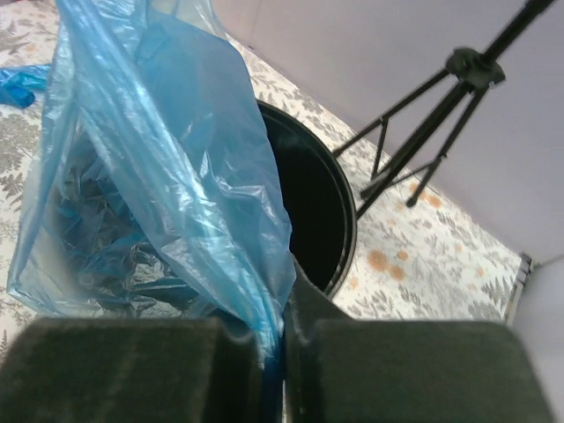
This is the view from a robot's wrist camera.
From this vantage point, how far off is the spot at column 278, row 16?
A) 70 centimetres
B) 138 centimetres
A)
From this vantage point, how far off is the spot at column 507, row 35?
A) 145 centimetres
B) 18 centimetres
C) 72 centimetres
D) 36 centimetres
D)
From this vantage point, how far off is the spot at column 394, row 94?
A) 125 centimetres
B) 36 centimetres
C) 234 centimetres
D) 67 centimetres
D)
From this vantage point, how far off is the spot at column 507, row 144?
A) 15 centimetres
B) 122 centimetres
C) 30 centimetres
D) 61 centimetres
D)
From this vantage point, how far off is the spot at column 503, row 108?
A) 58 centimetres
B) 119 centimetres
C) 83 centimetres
A)
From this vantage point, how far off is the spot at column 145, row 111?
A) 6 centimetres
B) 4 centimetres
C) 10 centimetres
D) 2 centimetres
C)
